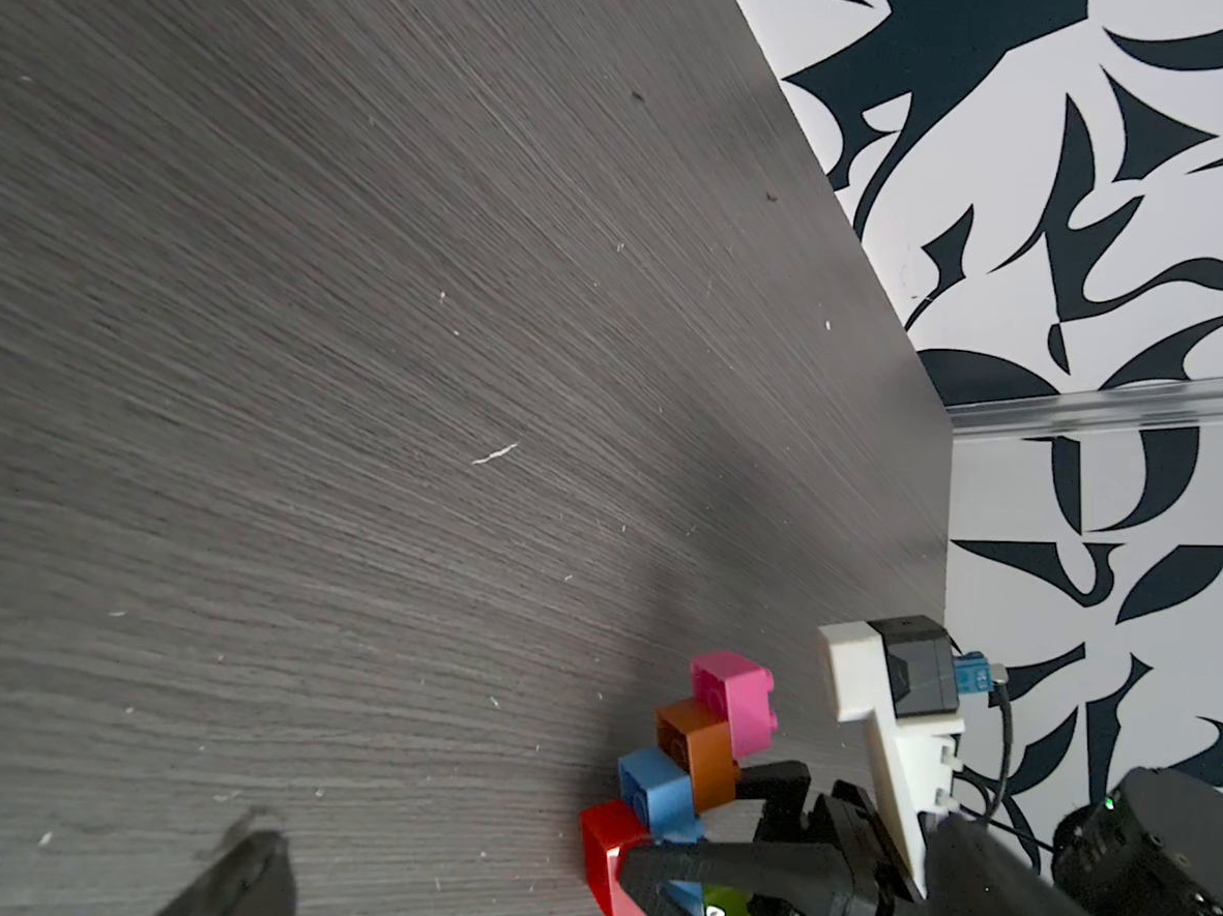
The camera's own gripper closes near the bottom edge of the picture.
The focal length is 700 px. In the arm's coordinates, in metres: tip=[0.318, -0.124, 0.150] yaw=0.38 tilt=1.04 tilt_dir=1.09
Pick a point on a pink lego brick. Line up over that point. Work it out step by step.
Pink lego brick: at (732, 685)
Going straight down, the gripper lands at: (187, 736)
Offset right in the image ≈ 0.199 m
Offset up in the image ≈ -0.007 m (measured in the arm's xy plane; from this camera angle, the point appears above the landing spot)
Image right, in the arm's axes = (cos(yaw), sin(yaw)) = (cos(0.38), sin(0.38)) = (0.929, 0.371)
Image up, in the arm's axes = (-sin(yaw), cos(yaw)) = (-0.371, 0.929)
Move = offset right × image right + offset up × image up = 0.199 × (0.929, 0.371) + (-0.007) × (-0.371, 0.929) = (0.187, 0.067) m
Goal = tip + move = (0.318, -0.124) + (0.187, 0.067) = (0.505, -0.057) m
Distance to move = √(0.187² + 0.067²) = 0.199 m
Lined up already (within 0.02 m)? 0.199 ≥ 0.02, so no
